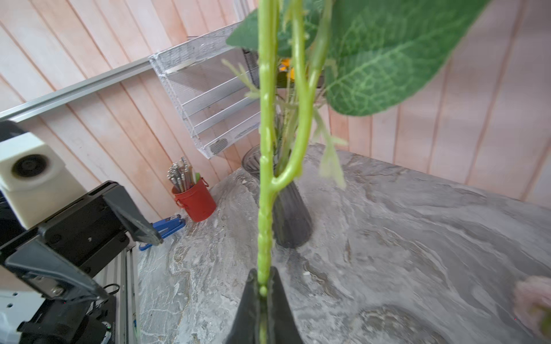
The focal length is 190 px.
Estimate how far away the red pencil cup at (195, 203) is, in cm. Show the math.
True size ≈ 11.1 cm
Edges: (190, 188), (202, 220)
Size in the image = √((202 - 190)² + (220 - 188)²) = 34 px
Distance = focal length · true size / size in the image = 190 · 11.1 / 34 = 62.0 cm
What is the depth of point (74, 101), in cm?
52.3
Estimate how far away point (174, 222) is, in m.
0.611
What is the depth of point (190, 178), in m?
0.556
